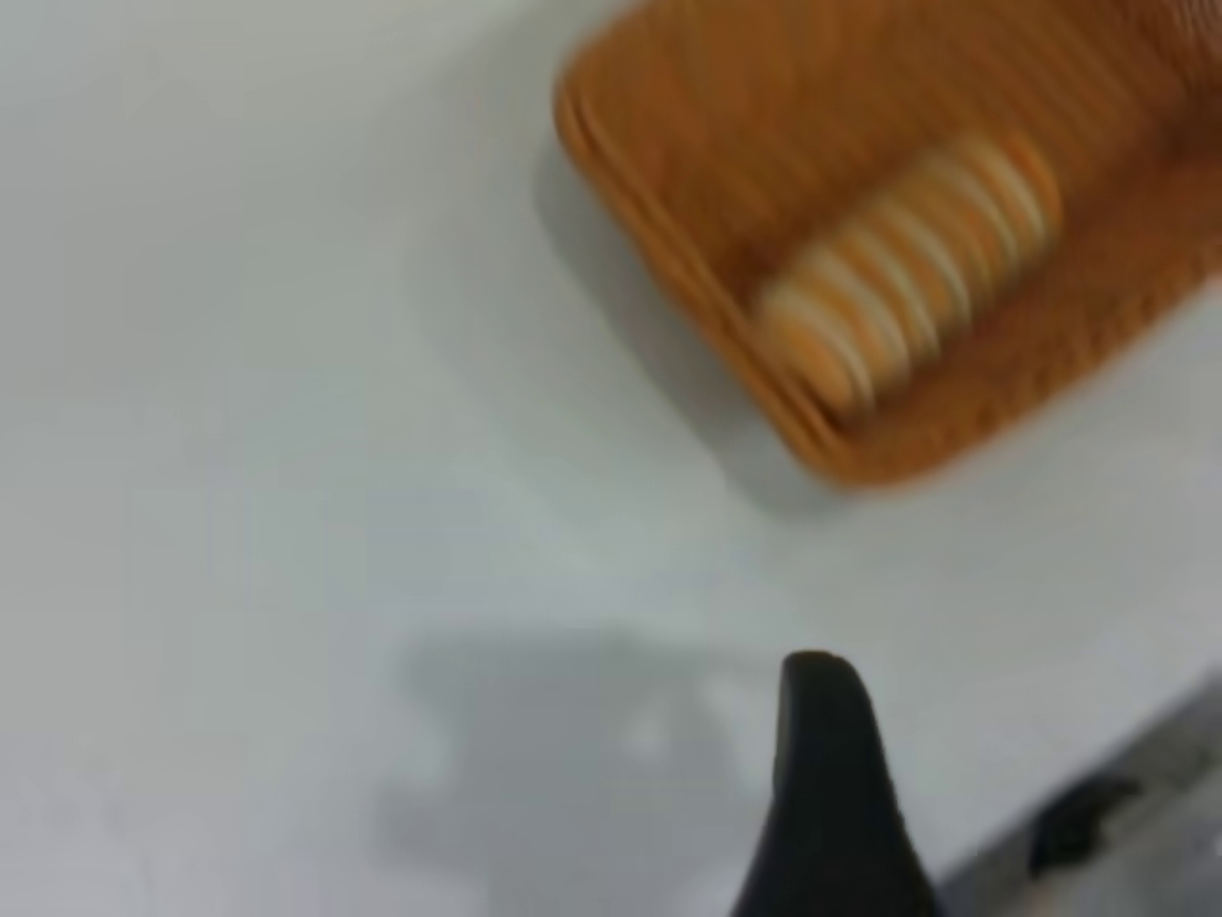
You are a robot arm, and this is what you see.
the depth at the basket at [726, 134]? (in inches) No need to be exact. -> 19 inches
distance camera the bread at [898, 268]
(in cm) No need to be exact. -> 44 centimeters
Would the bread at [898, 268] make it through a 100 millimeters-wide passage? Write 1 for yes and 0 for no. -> 1
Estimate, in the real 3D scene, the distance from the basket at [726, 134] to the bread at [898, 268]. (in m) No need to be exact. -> 0.10 meters
